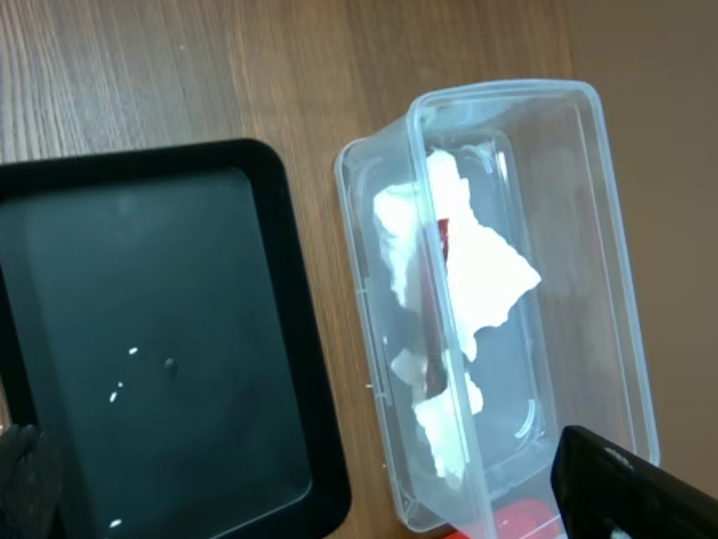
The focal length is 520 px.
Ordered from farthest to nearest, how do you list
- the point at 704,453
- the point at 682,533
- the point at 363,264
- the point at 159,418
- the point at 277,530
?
1. the point at 704,453
2. the point at 363,264
3. the point at 277,530
4. the point at 159,418
5. the point at 682,533

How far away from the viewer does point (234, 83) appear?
14.56 inches

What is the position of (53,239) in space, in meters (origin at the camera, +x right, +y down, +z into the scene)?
(-0.188, -0.019, 0.301)

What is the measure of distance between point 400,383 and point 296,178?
0.588 ft

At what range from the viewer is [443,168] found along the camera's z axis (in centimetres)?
44.5

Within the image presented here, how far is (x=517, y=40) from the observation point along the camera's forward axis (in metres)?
0.527

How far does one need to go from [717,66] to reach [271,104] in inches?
14.93

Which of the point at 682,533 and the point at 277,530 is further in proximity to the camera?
the point at 277,530

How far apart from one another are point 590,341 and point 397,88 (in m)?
0.272

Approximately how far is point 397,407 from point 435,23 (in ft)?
1.108

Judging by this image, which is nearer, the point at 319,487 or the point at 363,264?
the point at 319,487

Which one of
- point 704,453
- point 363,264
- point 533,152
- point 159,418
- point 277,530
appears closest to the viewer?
point 159,418

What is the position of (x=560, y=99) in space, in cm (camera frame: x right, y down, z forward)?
(15.6, -13.2, 42.2)

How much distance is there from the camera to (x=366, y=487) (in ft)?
1.351

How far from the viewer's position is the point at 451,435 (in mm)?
365

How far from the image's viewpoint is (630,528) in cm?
7.7

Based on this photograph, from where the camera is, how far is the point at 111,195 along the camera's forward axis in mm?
319

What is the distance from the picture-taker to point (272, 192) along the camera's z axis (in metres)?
0.366

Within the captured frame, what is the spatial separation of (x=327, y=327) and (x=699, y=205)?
36.1 cm

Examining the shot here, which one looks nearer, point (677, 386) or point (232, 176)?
point (232, 176)

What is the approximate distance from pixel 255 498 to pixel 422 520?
5.90 inches

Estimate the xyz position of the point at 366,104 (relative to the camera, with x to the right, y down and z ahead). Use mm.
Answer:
(5, -135, 429)

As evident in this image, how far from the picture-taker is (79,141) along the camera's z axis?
312mm
